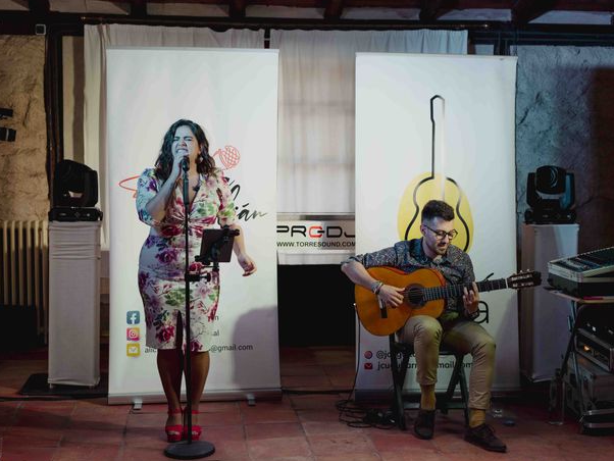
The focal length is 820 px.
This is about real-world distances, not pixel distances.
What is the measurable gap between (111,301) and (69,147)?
2253mm

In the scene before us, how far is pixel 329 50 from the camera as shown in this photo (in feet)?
21.1

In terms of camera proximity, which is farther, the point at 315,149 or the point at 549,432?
the point at 315,149

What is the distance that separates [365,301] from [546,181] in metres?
1.71

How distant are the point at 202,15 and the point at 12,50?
1.54 meters

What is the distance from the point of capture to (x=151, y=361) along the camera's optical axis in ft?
15.9

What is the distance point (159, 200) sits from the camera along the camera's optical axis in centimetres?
424

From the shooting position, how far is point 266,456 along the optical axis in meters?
3.99

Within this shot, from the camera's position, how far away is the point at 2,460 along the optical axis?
3.89 metres

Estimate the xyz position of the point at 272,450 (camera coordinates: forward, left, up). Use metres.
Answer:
(4.09, 0.17, -1.10)

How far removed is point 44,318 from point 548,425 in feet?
13.1

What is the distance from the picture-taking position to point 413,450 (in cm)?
410

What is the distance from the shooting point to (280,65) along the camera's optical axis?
641cm

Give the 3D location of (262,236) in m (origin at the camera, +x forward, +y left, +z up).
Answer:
(4.90, 0.27, -0.03)

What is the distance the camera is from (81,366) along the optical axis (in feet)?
17.0

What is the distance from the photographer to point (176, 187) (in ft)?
14.0

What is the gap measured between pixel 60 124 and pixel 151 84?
2.10 meters

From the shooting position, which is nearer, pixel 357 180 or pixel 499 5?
pixel 357 180

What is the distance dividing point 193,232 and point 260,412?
3.92 feet

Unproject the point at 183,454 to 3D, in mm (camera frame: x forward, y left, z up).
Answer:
(3949, 597, -1078)

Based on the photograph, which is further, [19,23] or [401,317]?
[19,23]
